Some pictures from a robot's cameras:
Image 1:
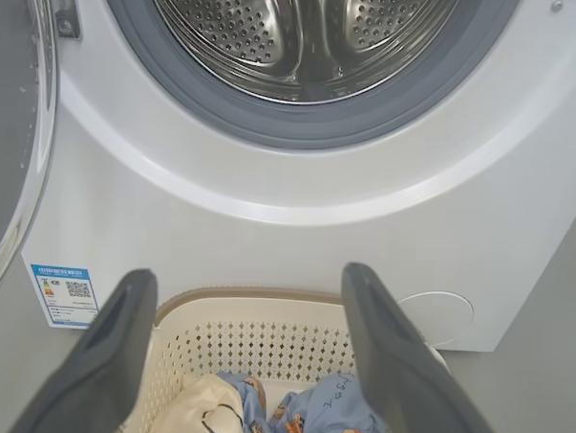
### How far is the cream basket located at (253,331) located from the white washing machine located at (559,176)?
roughly 349mm

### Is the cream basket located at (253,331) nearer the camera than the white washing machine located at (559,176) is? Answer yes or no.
no

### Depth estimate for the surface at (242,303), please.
522mm, roughly.

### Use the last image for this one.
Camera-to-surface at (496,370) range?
Close to 619mm.

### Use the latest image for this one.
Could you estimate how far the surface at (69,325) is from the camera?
The camera is 577mm from the surface at (69,325).

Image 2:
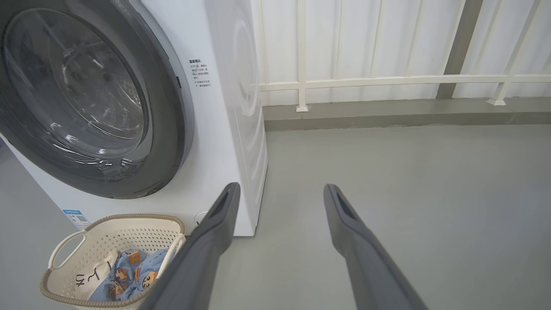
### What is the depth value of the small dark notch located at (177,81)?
I'd estimate 346mm.

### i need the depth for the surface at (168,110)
Approximately 358mm.

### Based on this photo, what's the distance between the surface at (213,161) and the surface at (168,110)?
Close to 146mm.

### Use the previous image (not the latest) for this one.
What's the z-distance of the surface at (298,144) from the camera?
Its depth is about 440mm.

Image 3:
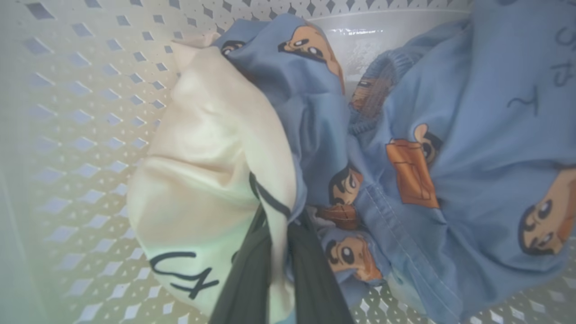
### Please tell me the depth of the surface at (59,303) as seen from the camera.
It's roughly 89mm from the lens.

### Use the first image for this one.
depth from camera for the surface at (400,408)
Estimated at 82mm.

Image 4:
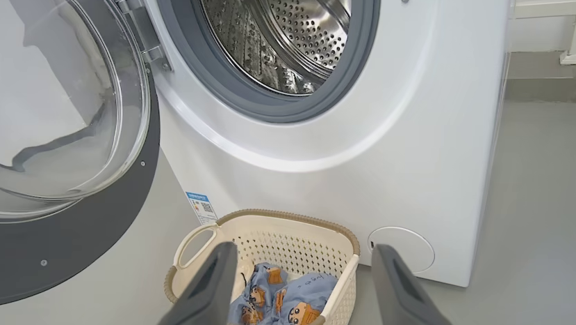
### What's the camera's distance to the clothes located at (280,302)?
It's 532mm away.

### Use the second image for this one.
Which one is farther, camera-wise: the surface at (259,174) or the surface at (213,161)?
The surface at (259,174), it's more distant.

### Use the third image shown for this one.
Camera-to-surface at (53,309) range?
87mm from the camera.

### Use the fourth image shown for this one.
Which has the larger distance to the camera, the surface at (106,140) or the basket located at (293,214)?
The basket located at (293,214).

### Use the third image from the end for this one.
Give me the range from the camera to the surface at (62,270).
I'd estimate 460mm.

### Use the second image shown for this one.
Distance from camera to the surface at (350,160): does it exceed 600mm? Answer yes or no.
yes

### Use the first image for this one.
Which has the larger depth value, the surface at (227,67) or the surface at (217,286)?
The farther one is the surface at (217,286).

